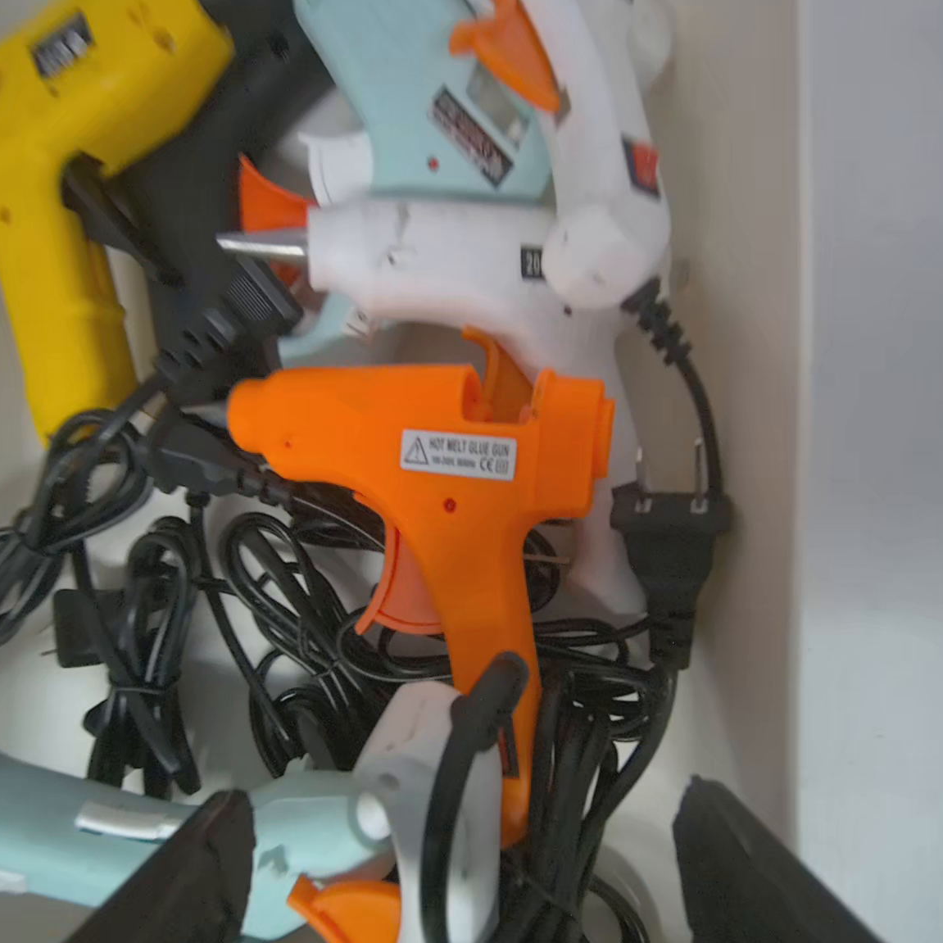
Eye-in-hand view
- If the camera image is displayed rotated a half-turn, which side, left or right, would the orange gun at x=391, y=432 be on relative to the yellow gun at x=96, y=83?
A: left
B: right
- A
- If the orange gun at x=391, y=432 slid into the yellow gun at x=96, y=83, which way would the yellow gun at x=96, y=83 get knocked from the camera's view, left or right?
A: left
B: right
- A
